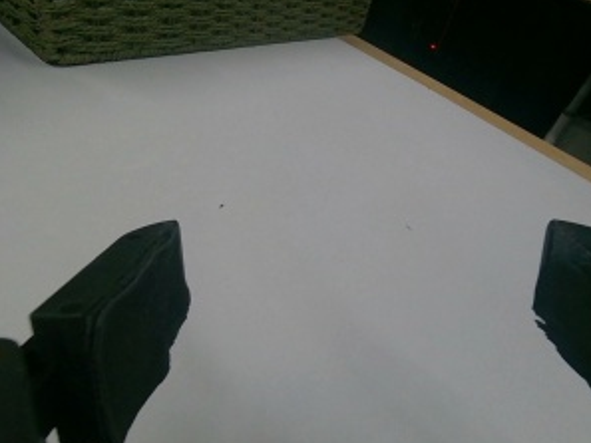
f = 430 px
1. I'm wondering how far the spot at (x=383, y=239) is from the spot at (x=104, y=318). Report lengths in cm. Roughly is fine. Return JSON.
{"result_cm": 20}
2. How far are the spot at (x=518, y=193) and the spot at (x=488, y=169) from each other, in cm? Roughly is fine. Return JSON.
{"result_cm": 3}
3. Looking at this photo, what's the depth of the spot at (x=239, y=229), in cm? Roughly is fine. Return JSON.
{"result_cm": 23}
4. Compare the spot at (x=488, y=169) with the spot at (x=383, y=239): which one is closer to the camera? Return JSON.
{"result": "spot at (x=383, y=239)"}
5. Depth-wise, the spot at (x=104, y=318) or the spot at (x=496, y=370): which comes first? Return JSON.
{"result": "spot at (x=104, y=318)"}
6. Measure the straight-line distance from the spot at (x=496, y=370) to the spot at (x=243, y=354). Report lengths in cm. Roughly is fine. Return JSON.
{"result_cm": 12}
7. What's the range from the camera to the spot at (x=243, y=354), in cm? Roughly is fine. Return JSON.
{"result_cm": 18}
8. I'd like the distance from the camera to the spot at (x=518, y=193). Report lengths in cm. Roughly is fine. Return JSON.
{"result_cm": 33}
